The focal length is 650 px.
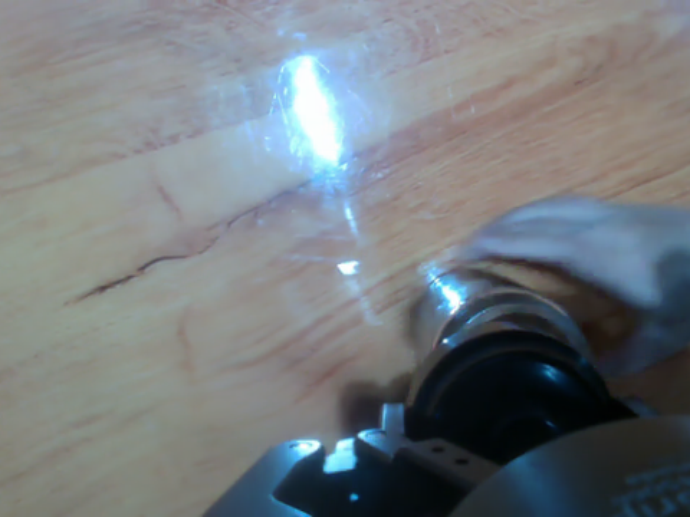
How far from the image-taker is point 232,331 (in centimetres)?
34.1

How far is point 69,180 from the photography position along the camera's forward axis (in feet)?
1.103

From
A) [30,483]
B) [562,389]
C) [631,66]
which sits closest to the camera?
[562,389]

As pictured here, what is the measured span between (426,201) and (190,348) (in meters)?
0.143

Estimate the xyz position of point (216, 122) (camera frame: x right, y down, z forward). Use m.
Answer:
(-0.064, -0.068, 0.333)

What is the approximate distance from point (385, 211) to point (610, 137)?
0.403ft

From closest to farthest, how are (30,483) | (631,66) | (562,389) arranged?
1. (562,389)
2. (631,66)
3. (30,483)

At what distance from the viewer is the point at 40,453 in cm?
34.8

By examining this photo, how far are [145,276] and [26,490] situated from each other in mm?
128

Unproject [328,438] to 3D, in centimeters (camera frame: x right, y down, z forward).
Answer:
(-0.9, 9.6, 34.6)

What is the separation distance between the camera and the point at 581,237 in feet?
1.056

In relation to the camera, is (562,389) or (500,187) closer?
(562,389)

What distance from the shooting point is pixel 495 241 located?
0.334m

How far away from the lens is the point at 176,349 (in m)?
0.342

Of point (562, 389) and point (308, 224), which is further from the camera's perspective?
point (308, 224)

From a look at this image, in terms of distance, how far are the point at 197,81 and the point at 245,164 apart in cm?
4.7

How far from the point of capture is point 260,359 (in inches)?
13.49

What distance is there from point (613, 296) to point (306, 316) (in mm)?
162

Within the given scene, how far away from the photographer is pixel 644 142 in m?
0.329

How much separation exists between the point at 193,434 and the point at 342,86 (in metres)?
0.195

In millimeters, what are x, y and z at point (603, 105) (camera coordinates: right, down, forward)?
(133, -79, 328)

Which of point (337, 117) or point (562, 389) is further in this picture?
point (337, 117)

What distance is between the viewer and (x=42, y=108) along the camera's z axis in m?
0.333
